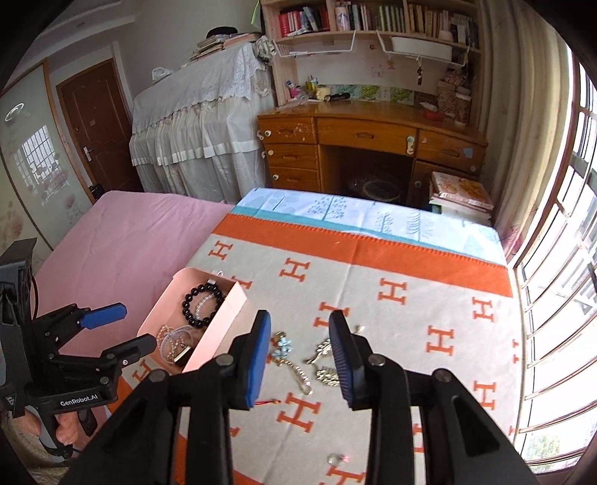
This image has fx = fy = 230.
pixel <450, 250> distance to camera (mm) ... 386
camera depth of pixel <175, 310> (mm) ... 372
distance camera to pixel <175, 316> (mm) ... 362
